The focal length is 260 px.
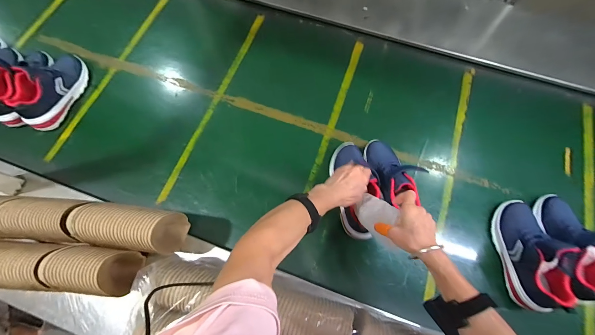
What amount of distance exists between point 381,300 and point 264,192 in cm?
38.1

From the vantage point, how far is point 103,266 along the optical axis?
0.471m

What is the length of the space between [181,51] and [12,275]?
852mm

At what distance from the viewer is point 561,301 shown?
500 millimetres

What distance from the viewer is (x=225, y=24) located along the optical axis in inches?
38.46

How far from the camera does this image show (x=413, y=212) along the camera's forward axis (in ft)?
1.501

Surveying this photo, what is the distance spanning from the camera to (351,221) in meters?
0.610

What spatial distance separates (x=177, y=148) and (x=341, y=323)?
0.592m

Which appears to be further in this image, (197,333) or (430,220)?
(430,220)

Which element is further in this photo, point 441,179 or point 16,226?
point 441,179

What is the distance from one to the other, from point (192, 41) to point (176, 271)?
0.882 m

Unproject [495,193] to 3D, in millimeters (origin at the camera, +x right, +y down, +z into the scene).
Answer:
(508, 67, 662)

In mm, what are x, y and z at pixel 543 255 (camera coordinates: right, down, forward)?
(508, 181, 530)

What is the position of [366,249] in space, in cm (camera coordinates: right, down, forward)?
(16.9, 20.1, 63.6)

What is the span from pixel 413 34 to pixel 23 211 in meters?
1.687

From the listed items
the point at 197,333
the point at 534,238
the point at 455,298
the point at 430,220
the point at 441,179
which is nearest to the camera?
the point at 197,333

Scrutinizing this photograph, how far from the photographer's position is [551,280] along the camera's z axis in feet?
1.745

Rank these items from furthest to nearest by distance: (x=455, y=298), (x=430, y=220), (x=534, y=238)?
(x=534, y=238) → (x=430, y=220) → (x=455, y=298)

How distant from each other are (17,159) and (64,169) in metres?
0.168

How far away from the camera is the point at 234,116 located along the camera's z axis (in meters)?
0.744

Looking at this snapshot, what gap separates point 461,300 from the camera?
374 millimetres

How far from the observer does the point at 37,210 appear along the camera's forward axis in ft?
1.632

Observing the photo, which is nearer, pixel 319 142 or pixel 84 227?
pixel 84 227
